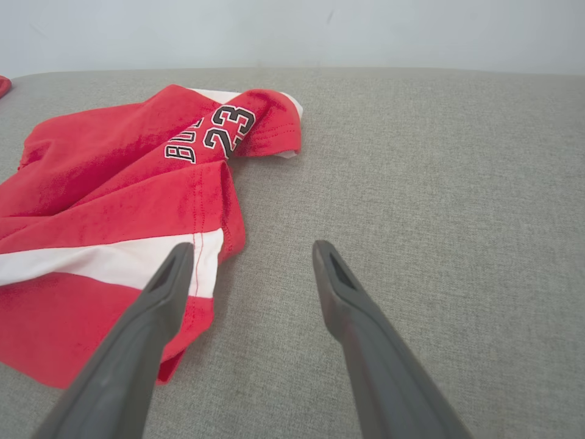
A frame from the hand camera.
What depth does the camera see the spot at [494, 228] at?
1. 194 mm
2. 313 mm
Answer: 1
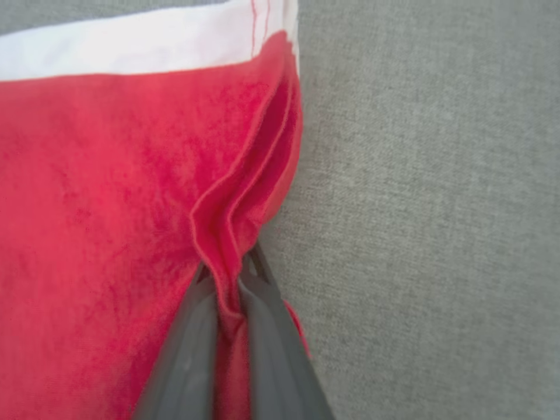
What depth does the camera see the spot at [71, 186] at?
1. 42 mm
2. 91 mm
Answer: 2
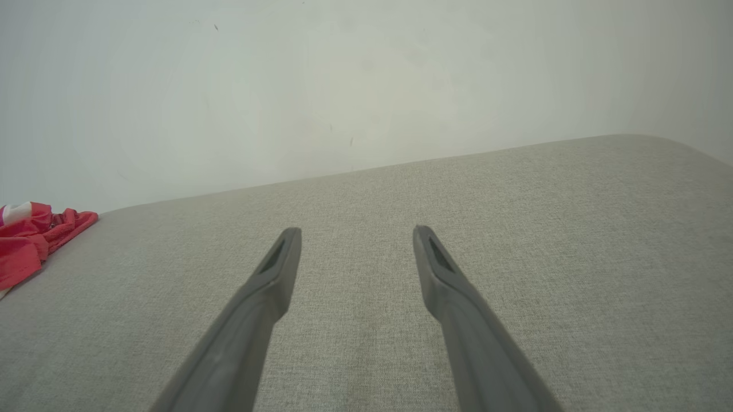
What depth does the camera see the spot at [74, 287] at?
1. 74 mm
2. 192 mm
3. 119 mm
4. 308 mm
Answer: 4
